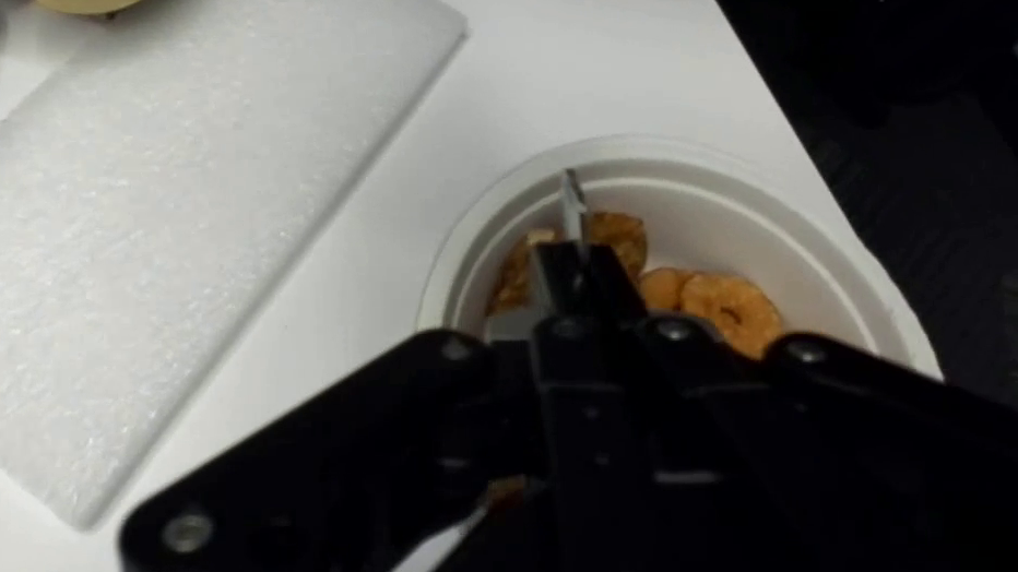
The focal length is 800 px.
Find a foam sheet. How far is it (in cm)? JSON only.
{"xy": [177, 213], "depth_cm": 28.2}
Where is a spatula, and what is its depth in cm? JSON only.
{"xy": [573, 204], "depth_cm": 22.0}
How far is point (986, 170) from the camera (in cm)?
139.9
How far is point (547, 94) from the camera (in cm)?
33.8
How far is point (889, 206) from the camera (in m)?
1.341
